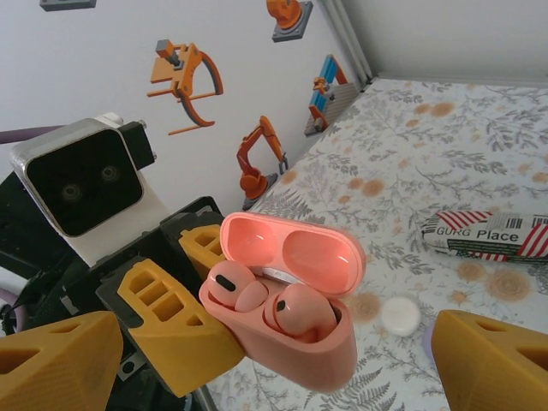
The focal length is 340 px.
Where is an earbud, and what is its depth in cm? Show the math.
Position in the image: (235, 287)
Edge pixels: (214, 266), (256, 307)
Apparent span = sqrt((256 - 214)^2 + (307 - 266)^2) = 59 px
Physical span: about 2.1 cm
Distance from the camera = focal length * physical span / apparent span = 340 * 2.1 / 59 = 12.1 cm
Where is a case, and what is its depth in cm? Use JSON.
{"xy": [324, 257], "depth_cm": 10.9}
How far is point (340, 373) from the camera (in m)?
0.099
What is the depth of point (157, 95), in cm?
65.4
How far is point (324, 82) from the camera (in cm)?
84.2
